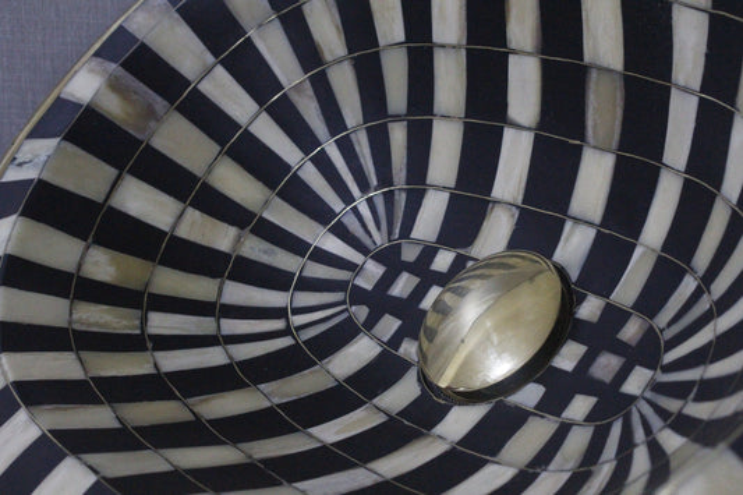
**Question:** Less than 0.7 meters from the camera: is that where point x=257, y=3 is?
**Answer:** yes

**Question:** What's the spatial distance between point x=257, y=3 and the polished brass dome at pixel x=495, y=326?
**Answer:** The distance from point x=257, y=3 to the polished brass dome at pixel x=495, y=326 is 14.1 centimeters.

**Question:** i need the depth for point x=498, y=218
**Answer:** The range from the camera to point x=498, y=218 is 49.1 centimeters.

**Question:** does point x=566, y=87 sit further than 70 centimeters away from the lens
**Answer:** no

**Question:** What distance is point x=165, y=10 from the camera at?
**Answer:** In this image, the depth of point x=165, y=10 is roughly 44.8 centimeters.

